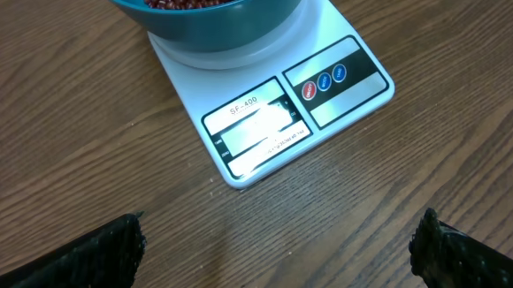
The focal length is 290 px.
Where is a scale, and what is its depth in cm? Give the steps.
Position in the image: (275, 93)
Edge pixels: (189, 114), (350, 24)
Span in pixels = √((350 - 189)² + (114 - 24)²) = 184 px
True span ≈ 15.1 cm
Distance from the camera = focal length · true span / span in pixels = 290 · 15.1 / 184 = 23.8 cm
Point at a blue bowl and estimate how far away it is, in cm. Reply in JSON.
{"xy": [214, 28], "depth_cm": 17.1}
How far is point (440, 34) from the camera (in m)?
0.258
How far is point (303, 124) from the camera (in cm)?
21.9
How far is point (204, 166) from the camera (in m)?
0.229
